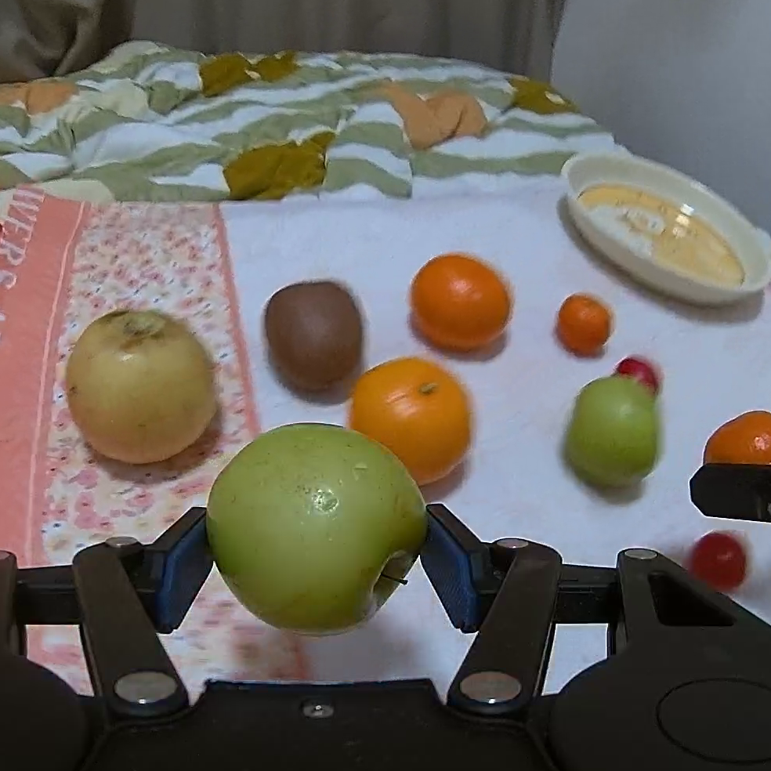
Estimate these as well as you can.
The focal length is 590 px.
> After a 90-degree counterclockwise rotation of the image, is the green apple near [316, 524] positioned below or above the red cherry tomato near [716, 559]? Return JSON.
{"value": "below"}
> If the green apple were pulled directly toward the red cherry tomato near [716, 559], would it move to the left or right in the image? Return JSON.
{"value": "right"}
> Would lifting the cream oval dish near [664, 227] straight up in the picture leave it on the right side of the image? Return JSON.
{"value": "yes"}
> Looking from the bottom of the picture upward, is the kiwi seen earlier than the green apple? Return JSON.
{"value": "no"}
